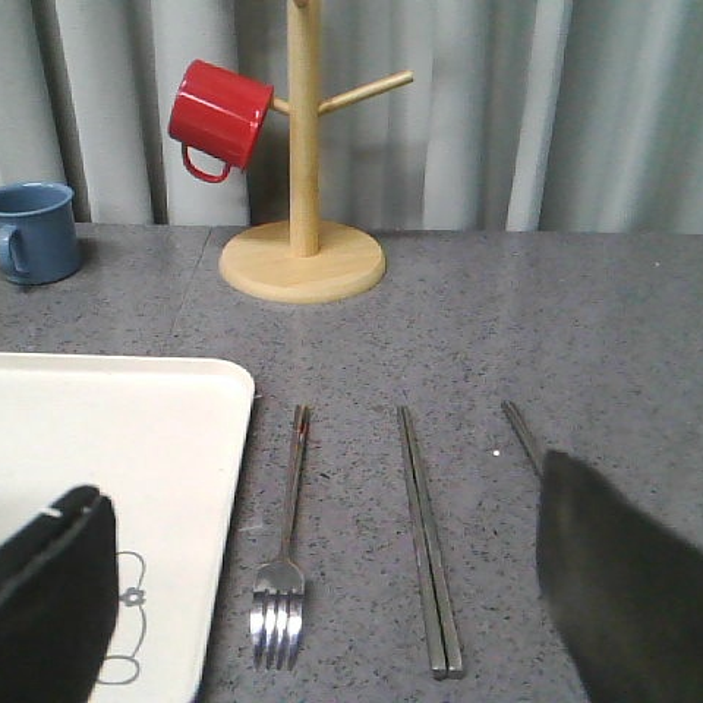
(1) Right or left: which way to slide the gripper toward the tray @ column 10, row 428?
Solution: left
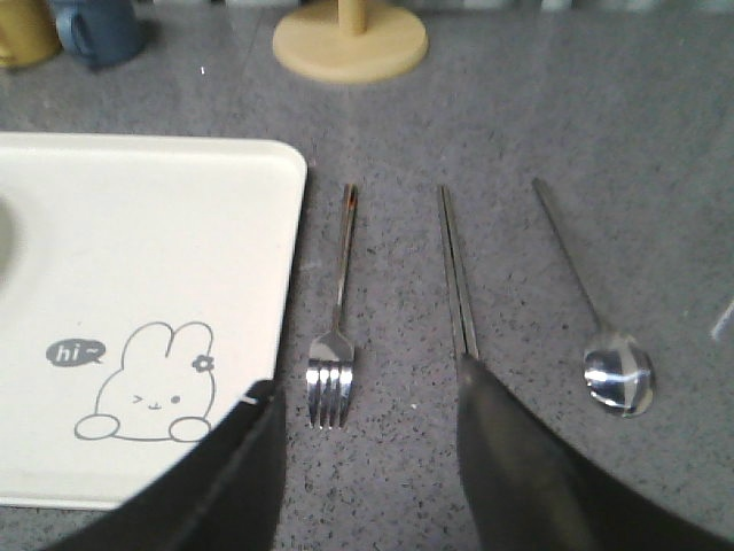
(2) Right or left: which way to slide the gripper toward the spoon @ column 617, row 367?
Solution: right
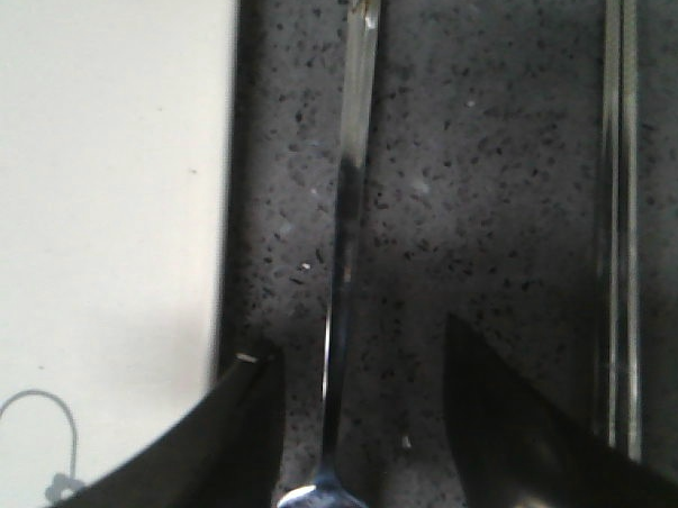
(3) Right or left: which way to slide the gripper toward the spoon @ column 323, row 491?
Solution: left
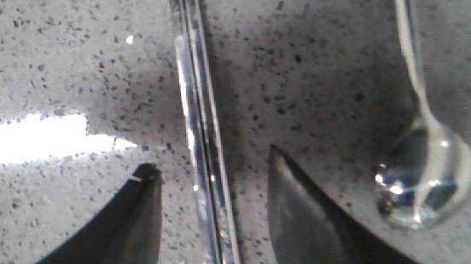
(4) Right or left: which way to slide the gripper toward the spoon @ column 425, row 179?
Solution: right
